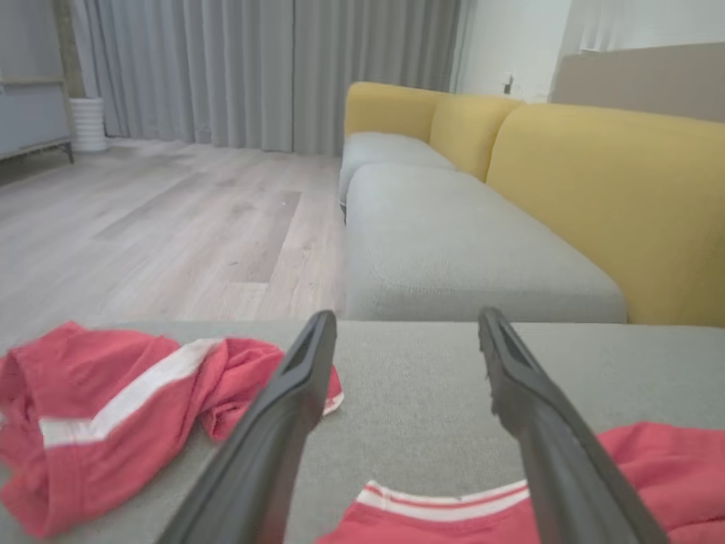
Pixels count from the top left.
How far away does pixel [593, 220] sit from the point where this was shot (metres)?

0.883 metres

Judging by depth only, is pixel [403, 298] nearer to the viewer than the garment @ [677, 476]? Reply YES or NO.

NO

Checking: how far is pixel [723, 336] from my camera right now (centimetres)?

50.7 centimetres

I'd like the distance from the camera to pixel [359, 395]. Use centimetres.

34.6 centimetres

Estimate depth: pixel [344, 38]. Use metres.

3.327 metres

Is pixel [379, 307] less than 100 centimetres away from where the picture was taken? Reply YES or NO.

YES

